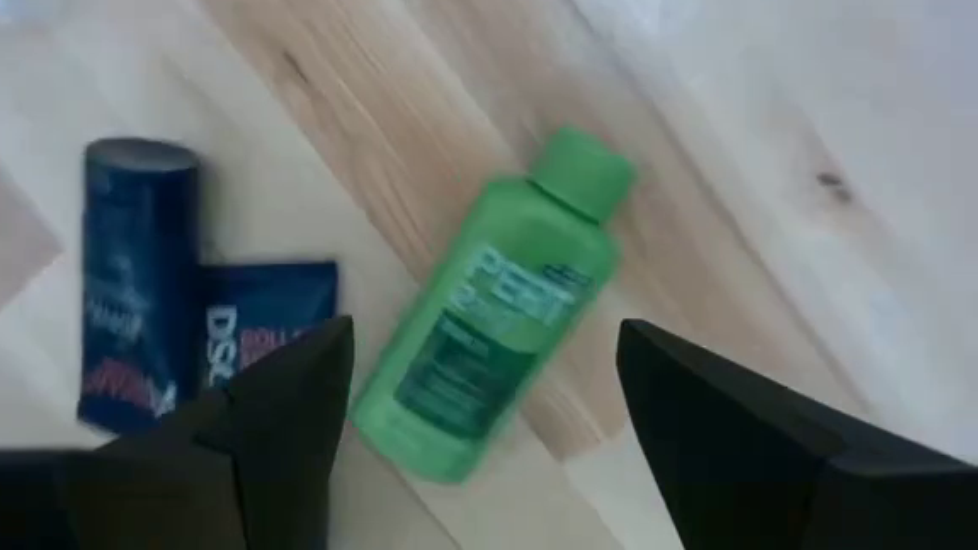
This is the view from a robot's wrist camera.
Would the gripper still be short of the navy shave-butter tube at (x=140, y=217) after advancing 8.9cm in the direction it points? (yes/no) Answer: no
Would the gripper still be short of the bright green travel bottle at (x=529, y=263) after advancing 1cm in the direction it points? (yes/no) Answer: yes
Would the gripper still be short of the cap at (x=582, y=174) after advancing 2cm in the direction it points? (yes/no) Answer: yes
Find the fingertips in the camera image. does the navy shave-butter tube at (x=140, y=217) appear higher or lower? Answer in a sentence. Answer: The navy shave-butter tube at (x=140, y=217) is higher in the camera image.
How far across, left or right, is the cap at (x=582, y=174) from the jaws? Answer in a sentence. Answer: Lining my fingers up with the cap at (x=582, y=174) takes a sideways move of 2.4cm right.
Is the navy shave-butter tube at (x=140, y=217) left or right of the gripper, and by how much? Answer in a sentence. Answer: The side offset from the fingertips to the navy shave-butter tube at (x=140, y=217) works out to 8.9cm left.
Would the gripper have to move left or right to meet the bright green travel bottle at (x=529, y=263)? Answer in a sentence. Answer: In this image, the bright green travel bottle at (x=529, y=263) sits on the gripper's right.
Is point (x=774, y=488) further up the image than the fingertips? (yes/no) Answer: No.
